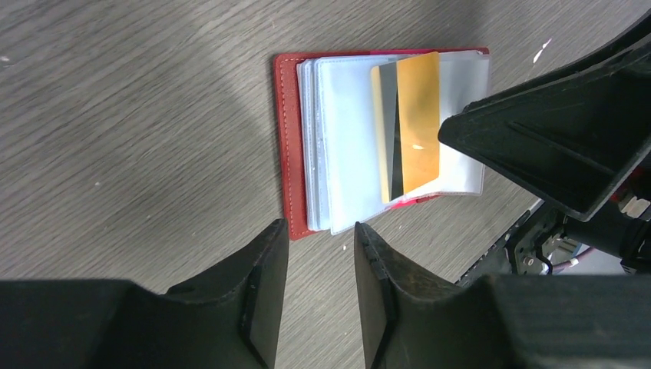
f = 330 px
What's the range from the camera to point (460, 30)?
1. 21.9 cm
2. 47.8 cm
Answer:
1. 21.9 cm
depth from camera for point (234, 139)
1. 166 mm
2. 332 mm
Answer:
1. 166 mm
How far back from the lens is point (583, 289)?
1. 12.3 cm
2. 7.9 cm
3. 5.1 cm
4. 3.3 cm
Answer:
4. 3.3 cm
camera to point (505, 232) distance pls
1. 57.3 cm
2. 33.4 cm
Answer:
2. 33.4 cm
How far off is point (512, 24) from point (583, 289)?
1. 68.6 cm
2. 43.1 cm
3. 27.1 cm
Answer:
3. 27.1 cm
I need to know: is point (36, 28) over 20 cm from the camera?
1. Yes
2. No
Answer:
2. No
